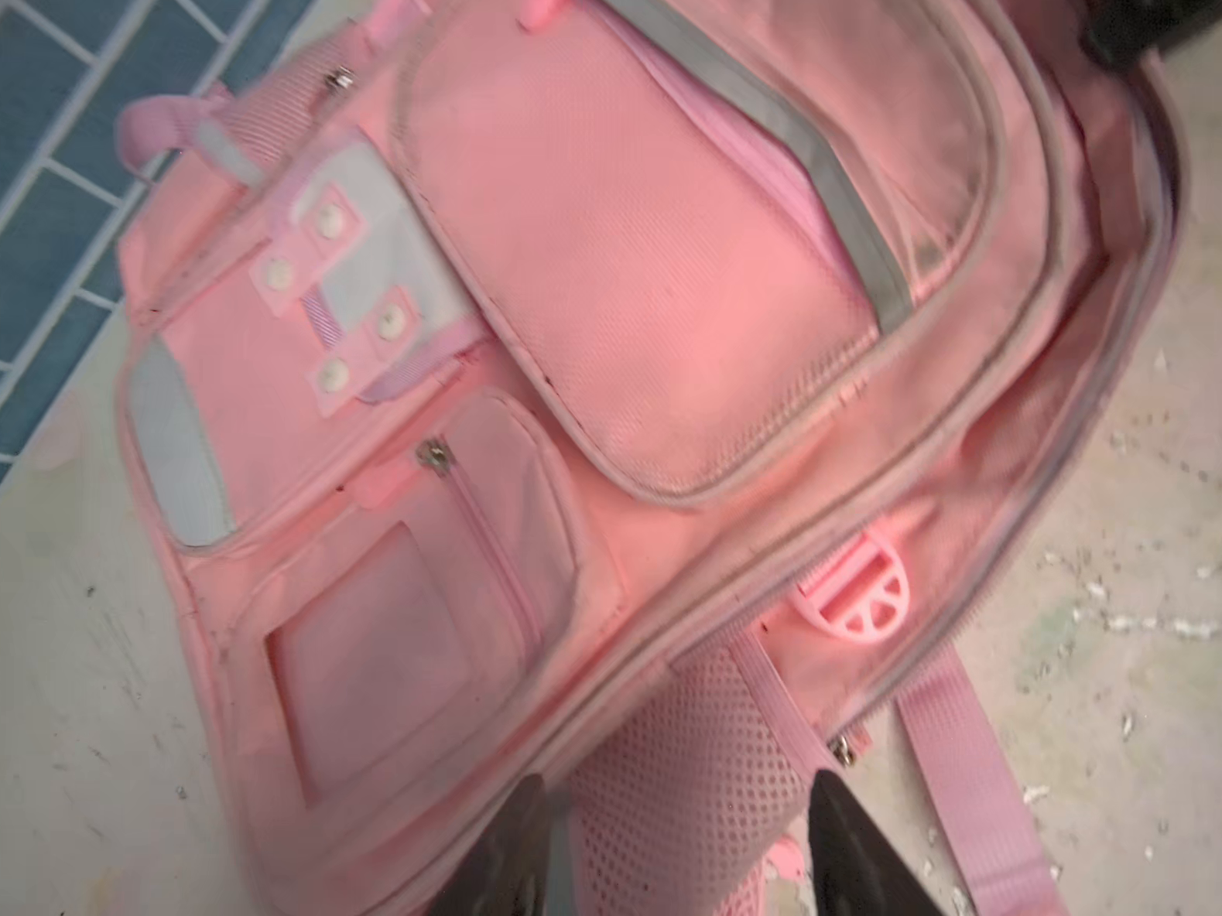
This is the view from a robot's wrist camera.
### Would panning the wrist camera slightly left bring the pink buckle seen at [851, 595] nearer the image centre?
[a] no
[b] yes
a

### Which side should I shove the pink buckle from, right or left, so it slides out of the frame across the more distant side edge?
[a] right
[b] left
a

